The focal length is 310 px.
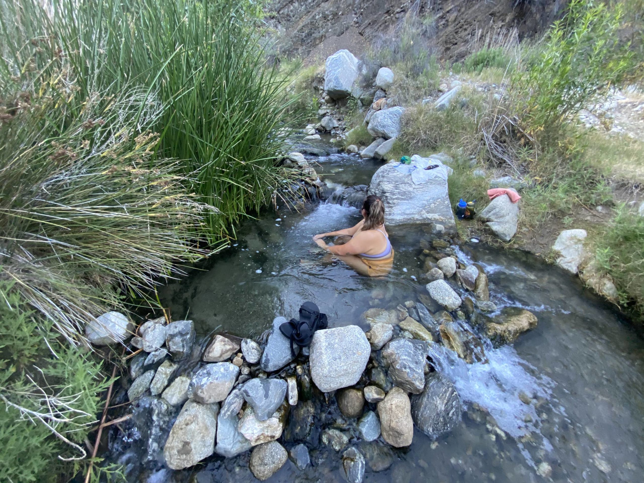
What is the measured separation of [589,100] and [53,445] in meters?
6.80

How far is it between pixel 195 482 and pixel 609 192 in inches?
223

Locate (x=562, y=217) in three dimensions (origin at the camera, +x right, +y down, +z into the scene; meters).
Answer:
(3.34, -0.33, 4.35)

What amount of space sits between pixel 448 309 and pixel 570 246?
2100 millimetres

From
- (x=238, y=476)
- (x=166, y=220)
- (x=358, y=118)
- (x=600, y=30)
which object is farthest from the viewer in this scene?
(x=358, y=118)

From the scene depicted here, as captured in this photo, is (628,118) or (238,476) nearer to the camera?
(238,476)

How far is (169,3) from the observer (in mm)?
2889

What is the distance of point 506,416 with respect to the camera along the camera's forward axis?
239 centimetres

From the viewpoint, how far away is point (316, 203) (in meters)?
5.36

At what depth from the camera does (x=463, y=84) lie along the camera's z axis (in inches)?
295

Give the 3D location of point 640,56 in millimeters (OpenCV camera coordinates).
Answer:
(5055, -2925, 4949)

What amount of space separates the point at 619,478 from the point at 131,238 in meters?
3.74

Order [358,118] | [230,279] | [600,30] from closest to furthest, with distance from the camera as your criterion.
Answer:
[230,279], [600,30], [358,118]

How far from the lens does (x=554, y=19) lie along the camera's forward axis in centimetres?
952

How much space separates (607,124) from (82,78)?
712 centimetres

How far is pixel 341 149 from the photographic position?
8.36m

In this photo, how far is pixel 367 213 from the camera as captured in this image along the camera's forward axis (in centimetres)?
380

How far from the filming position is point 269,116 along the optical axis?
401 cm

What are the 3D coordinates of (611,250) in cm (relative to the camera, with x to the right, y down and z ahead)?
(317, 10, 342)

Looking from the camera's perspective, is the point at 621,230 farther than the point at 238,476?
Yes

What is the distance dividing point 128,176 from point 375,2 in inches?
671

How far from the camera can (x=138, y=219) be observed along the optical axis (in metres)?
2.27
